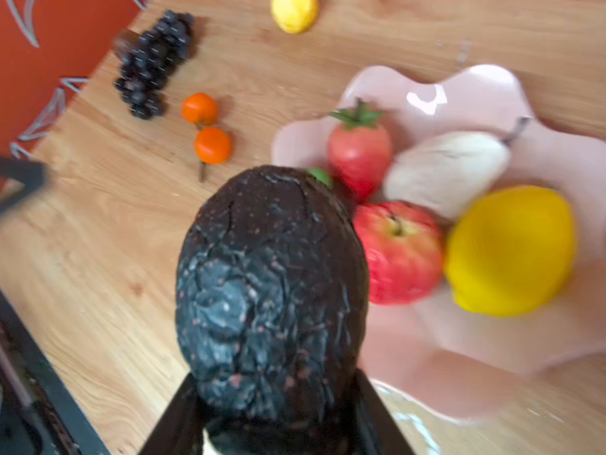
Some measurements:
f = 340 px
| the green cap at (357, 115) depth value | 11.1 inches. |
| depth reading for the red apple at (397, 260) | 9.5 inches. |
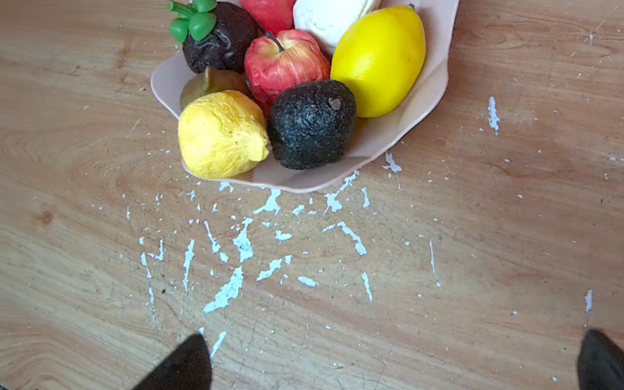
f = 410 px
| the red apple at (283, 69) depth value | 12.0 inches. |
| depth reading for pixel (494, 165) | 11.5 inches. |
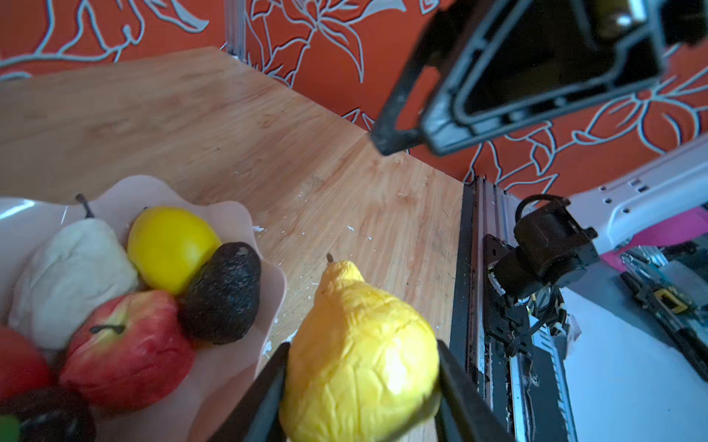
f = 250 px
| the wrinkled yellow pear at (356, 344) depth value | 2.7 inches. |
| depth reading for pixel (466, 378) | 2.9 inches. |
